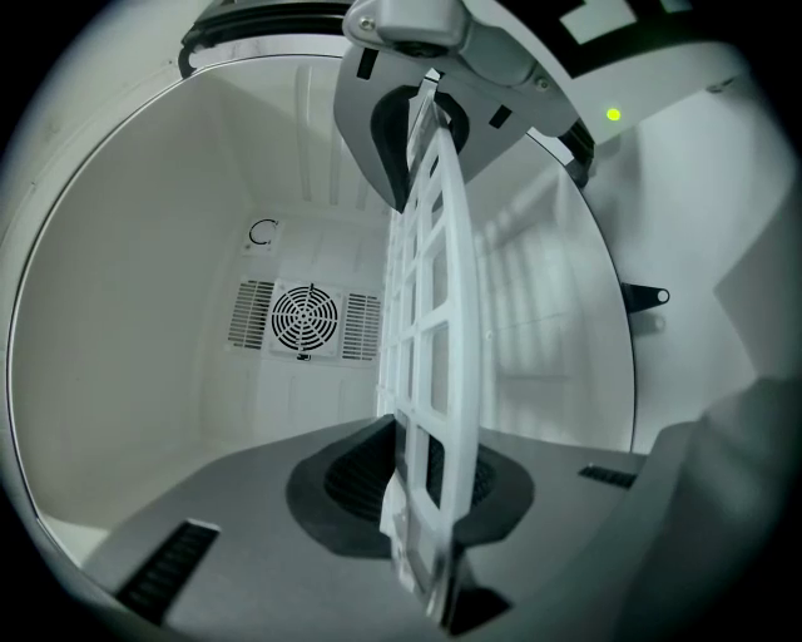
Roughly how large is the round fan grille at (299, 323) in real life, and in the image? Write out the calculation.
Real span ~ 8.0 cm
Edge pixels: (281, 342), (327, 295)
Span in pixels = sqrt((327 - 281)**2 + (342 - 295)**2) = 66 px
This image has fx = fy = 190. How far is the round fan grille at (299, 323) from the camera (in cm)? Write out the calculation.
Depth = focal length * real span / span in pixels = 190 * 8.0 / 66 = 23.0 cm
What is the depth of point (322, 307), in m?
0.225
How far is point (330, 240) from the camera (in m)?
0.245
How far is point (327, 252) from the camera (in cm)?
24.0
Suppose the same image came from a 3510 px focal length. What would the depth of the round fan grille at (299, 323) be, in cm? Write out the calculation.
Depth = focal length * real span / span in pixels = 3510 * 8.0 / 66 = 425.5 cm
